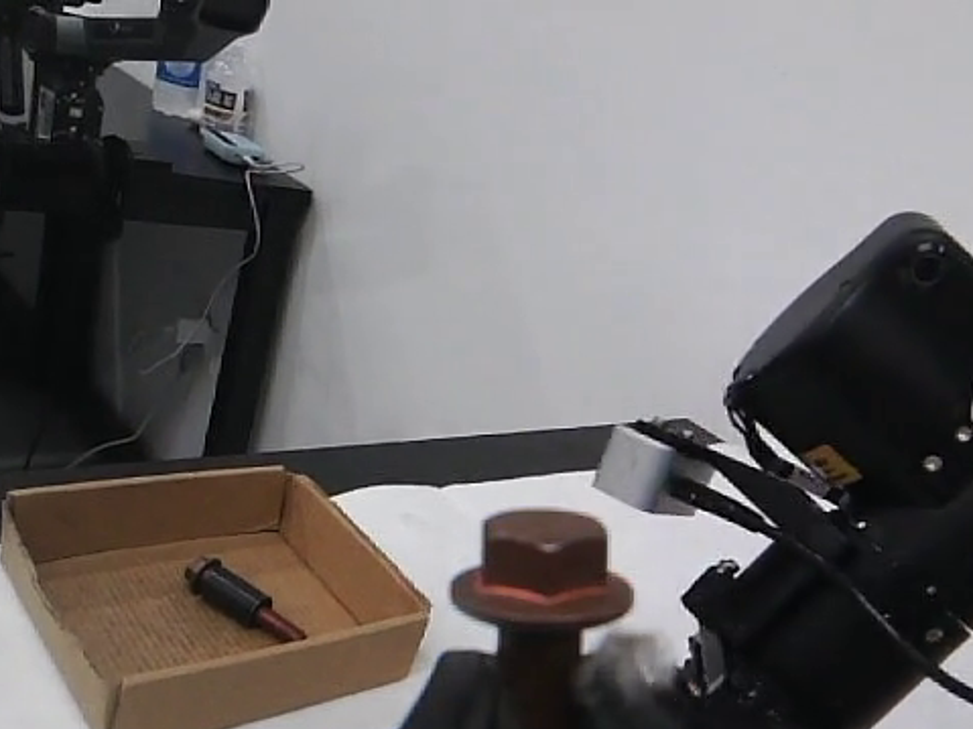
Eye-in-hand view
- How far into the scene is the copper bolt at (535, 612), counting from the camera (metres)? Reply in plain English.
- 0.099 meters from the camera.
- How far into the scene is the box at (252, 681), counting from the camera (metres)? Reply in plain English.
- 0.438 meters from the camera.
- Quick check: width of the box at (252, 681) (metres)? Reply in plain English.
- Looks like 0.165 meters.
